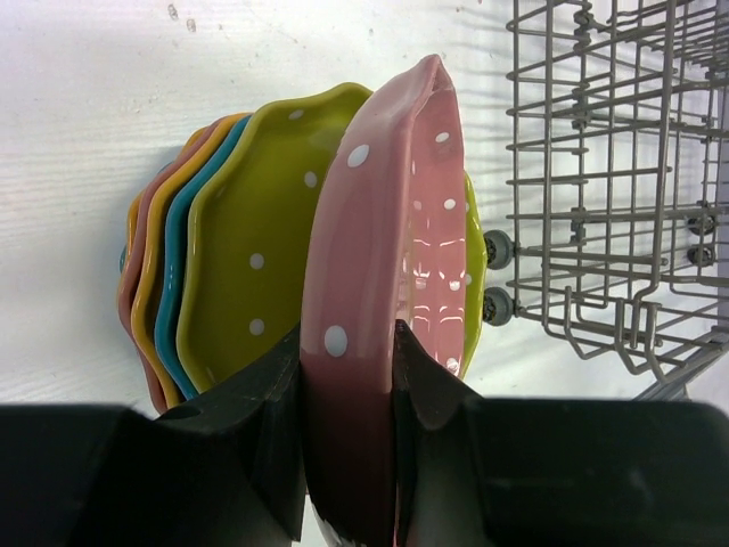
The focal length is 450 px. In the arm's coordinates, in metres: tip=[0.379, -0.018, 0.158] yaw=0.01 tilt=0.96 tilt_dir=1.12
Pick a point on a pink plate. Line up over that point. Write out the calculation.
Pink plate: pixel (385, 262)
Spot straight below the gripper: (280, 308)
Error right in the image ≈ -0.015 m, ignoring height (the point only appears right of the landing spot because of the viewpoint)
Error up in the image ≈ 0.022 m
Image right, in the arm's axes = (cos(yaw), sin(yaw)) = (cos(0.01), sin(0.01)) = (1.000, 0.010)
Image up, in the arm's axes = (-sin(yaw), cos(yaw)) = (-0.010, 1.000)
Move = error right · image right + error up · image up = -0.015 · (1.000, 0.010) + 0.022 · (-0.010, 1.000) = (-0.015, 0.022) m
Target = tip + move = (0.379, -0.018) + (-0.015, 0.022) = (0.364, 0.004) m
Length of the move = √((-0.015)² + 0.022²) = 0.027 m
Already lined up (within 0.02 m)? 0.027 ≥ 0.02, so no
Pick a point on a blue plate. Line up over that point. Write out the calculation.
Blue plate: pixel (175, 225)
Spot straight below the gripper: (280, 308)
Error right in the image ≈ -0.044 m
Error up in the image ≈ 0.035 m
Image right, in the arm's axes = (cos(yaw), sin(yaw)) = (cos(0.01), sin(0.01)) = (1.000, 0.010)
Image up, in the arm's axes = (-sin(yaw), cos(yaw)) = (-0.010, 1.000)
Move = error right · image right + error up · image up = -0.044 · (1.000, 0.010) + 0.035 · (-0.010, 1.000) = (-0.044, 0.035) m
Target = tip + move = (0.379, -0.018) + (-0.044, 0.035) = (0.335, 0.017) m
Length of the move = √((-0.044)² + 0.035²) = 0.056 m
Already lined up (within 0.02 m)? 0.056 ≥ 0.02, so no
